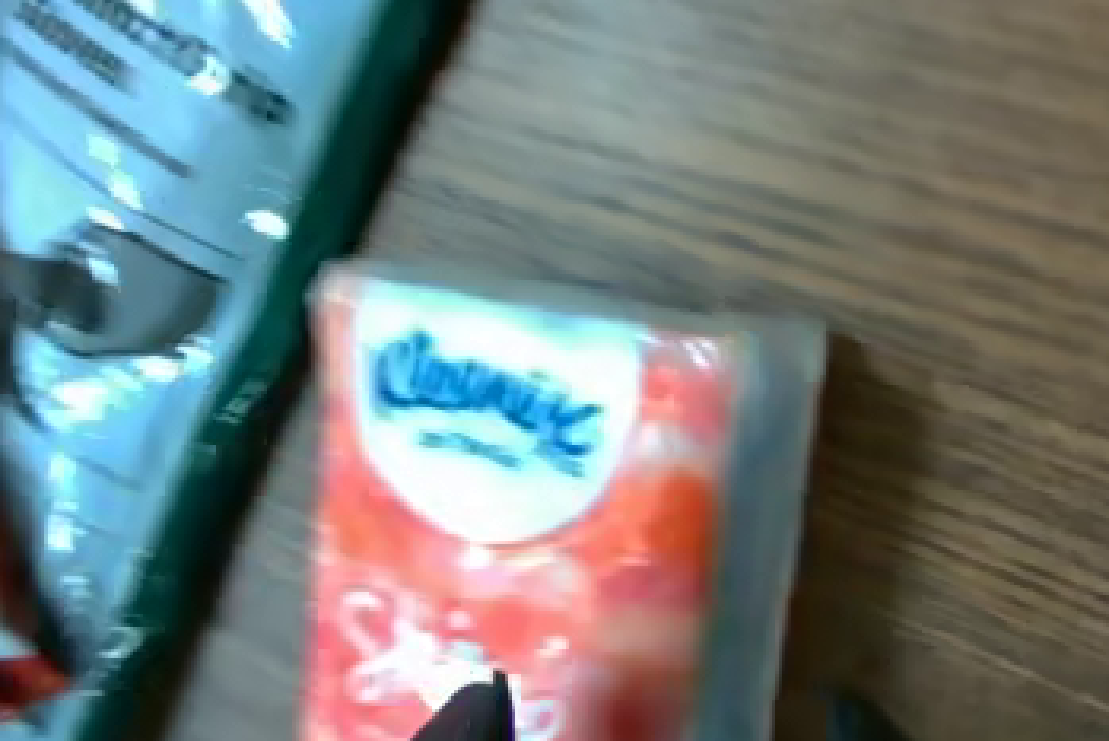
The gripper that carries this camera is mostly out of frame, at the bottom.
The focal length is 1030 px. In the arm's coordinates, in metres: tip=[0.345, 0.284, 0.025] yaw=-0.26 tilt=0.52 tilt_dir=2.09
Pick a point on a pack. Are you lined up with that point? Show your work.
Pack: pixel (532, 516)
Where the gripper would land: (704, 688)
Error right in the image ≈ -0.018 m
Error up in the image ≈ 0.017 m
Image right, in the arm's axes = (cos(yaw), sin(yaw)) = (cos(-0.26), sin(-0.26)) = (0.966, -0.257)
Image up, in the arm's axes = (-sin(yaw), cos(yaw)) = (0.257, 0.966)
Move = error right × image right + error up × image up = -0.018 × (0.966, -0.257) + 0.017 × (0.257, 0.966) = (-0.013, 0.021) m
New position = tip + move = (0.345, 0.284) + (-0.013, 0.021) = (0.332, 0.305) m
Distance to move = √((-0.013)² + 0.021²) = 0.025 m
Lined up (within 0.02 m)? 0.025 ≥ 0.02, so no
